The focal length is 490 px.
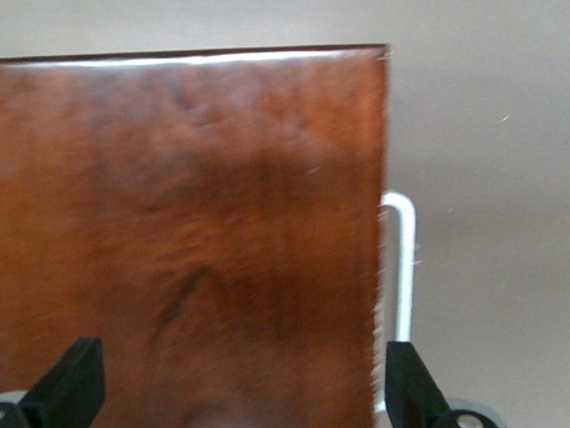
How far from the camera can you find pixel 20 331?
0.268 meters

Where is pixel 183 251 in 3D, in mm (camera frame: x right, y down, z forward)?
(-56, 20, 264)

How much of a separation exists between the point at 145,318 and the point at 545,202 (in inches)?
16.50

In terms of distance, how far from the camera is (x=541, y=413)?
1.884 feet

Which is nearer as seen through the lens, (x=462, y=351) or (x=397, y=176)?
(x=397, y=176)

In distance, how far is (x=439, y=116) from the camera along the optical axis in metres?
0.470

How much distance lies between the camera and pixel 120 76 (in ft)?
0.773

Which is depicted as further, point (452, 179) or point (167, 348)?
point (452, 179)

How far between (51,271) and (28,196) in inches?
1.72

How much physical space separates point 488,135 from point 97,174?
1.245 feet

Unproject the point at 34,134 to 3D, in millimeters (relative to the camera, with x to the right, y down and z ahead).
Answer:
(-129, -41, 238)

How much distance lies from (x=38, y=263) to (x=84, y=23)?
26.0 centimetres

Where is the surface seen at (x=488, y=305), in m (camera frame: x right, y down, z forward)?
(0.214, 0.096, 0.530)

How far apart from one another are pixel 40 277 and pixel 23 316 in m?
0.027

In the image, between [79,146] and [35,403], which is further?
[79,146]

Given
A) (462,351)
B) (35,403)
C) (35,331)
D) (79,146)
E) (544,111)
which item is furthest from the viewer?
(462,351)

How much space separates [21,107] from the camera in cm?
23.4

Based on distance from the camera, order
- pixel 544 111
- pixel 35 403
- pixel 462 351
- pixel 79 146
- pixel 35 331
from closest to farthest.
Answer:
pixel 35 403 → pixel 79 146 → pixel 35 331 → pixel 544 111 → pixel 462 351

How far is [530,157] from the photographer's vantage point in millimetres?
490

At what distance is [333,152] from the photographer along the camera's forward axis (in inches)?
10.10

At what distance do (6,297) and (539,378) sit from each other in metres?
0.549

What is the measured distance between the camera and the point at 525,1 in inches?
17.70

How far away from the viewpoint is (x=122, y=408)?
0.287 metres
